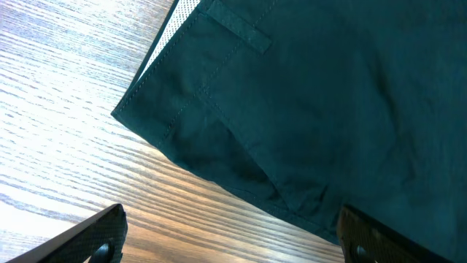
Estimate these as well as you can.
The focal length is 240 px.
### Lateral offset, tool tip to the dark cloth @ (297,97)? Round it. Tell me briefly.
0.05 m right or so.

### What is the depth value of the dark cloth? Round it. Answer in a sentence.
That's 0.19 m.

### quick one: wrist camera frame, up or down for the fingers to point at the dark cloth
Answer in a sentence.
It's up.

